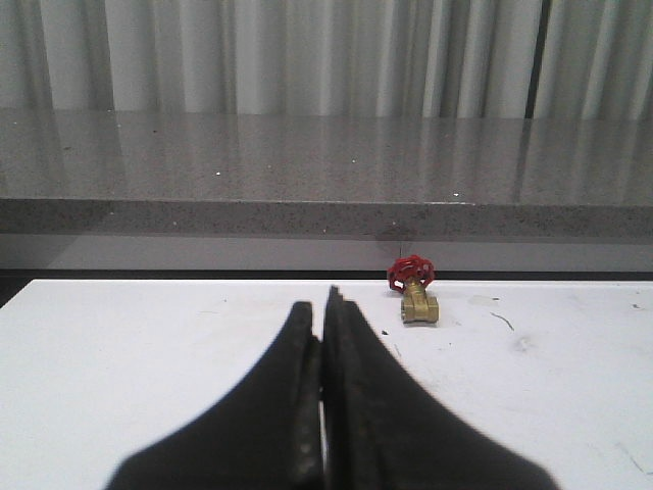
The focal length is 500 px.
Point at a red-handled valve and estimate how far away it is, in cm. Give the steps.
Pixel: (406, 267)
Edges: (388, 278), (434, 267)
Span in pixels = sqrt((434 - 388)^2 + (278 - 267)^2) = 47 px
Physical span: about 5.0 cm
Depth = focal length * physical span / span in pixels = 500 * 5.0 / 47 = 53.2 cm
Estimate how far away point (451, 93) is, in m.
1.161
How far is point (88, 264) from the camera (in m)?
0.577
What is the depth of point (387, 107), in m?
1.134
